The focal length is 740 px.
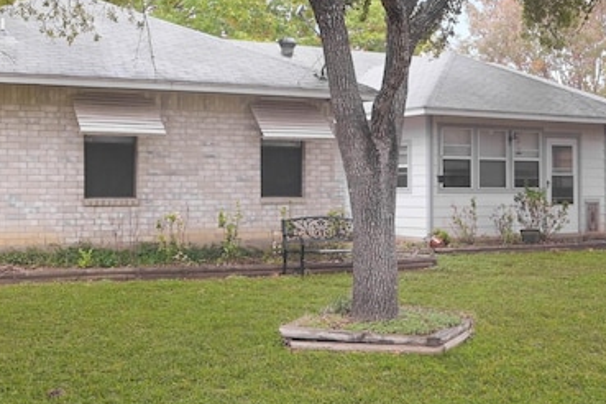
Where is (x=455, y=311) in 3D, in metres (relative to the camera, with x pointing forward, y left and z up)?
(8.26, -1.69, -1.21)

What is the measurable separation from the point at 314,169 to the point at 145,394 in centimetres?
912

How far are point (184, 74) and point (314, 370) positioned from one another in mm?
7818

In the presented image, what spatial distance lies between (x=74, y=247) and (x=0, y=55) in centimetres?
326

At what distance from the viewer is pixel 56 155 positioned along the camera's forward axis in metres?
12.2

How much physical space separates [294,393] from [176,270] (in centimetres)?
630

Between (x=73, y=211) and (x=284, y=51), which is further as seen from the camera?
(x=284, y=51)

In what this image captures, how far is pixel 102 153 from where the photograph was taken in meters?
12.6

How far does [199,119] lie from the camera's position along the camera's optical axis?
43.0 ft

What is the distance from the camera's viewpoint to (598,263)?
13.3 meters

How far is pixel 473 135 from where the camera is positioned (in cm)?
1672

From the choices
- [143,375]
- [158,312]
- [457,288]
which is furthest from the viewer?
[457,288]

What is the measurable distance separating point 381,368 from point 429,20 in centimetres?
362

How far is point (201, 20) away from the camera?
25.2 meters

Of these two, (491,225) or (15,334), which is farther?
(491,225)

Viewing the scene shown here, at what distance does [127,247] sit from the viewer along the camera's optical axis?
1257 centimetres

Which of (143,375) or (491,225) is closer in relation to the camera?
(143,375)

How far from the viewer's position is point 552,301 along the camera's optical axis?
9211 mm

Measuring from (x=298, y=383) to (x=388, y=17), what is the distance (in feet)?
11.6

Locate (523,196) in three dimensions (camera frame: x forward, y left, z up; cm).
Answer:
(1686, -502, 13)

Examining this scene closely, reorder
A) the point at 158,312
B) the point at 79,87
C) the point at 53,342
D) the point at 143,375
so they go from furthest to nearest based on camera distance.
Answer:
the point at 79,87, the point at 158,312, the point at 53,342, the point at 143,375

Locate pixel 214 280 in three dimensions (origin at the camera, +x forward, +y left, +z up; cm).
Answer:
(1106, 131, -115)

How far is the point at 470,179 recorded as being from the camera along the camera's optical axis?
16.6 meters
